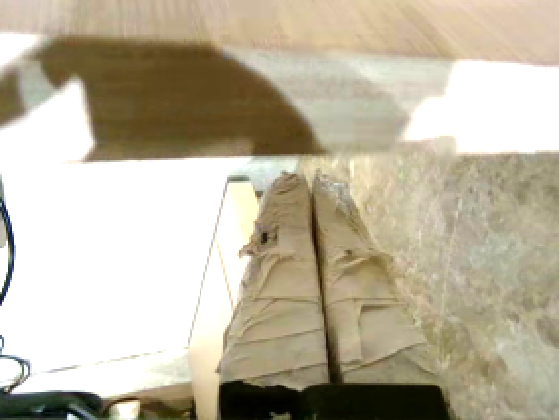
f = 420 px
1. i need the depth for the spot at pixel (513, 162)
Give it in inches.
About 13.8 inches.
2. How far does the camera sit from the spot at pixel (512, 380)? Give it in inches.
About 14.5 inches.
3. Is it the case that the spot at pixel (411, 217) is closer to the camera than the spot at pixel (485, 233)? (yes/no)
No.
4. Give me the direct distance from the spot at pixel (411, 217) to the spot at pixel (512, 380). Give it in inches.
About 7.8 inches.
